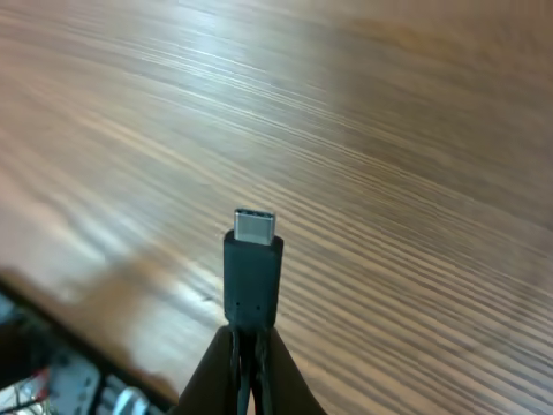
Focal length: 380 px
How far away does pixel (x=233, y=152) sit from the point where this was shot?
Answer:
31.1 centimeters
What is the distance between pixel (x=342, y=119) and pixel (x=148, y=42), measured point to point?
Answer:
19.3 centimeters
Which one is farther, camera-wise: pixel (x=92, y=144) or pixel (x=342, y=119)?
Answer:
Pixel (x=92, y=144)
